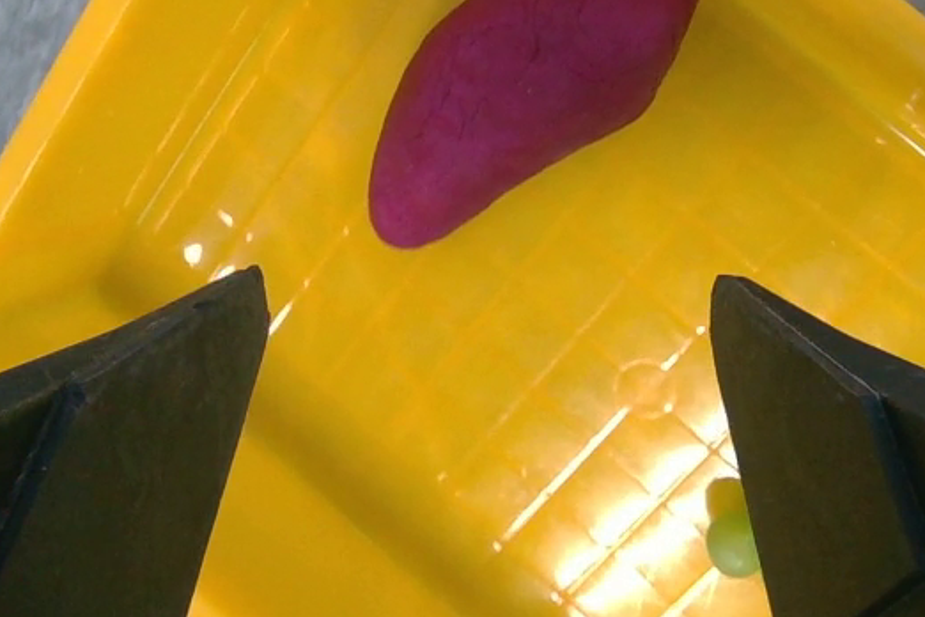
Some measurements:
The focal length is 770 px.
how far is the yellow tray at <486, 447> away from the gripper tips
Report lengths in metres. Roughly is fine. Answer in JSON. -> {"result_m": 0.13}
